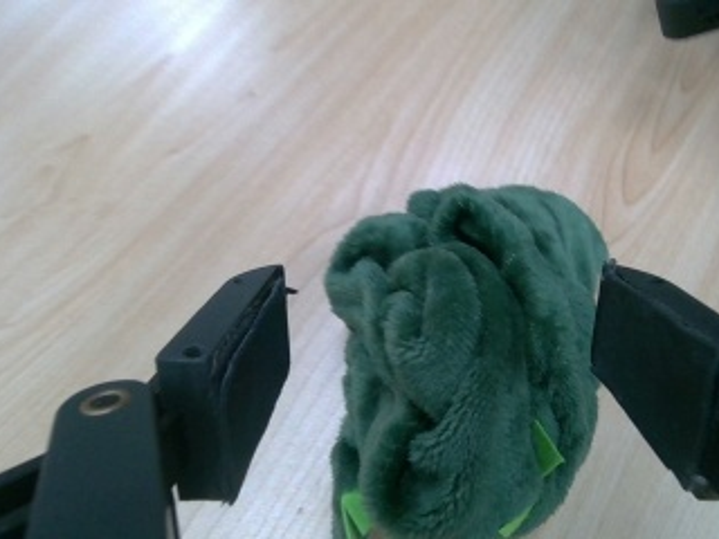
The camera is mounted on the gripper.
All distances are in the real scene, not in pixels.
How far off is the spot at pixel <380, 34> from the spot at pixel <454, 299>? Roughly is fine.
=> Roughly 0.23 m.
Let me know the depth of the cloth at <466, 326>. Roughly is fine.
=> Roughly 0.12 m.
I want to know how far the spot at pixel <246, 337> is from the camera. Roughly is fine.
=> Roughly 0.08 m.
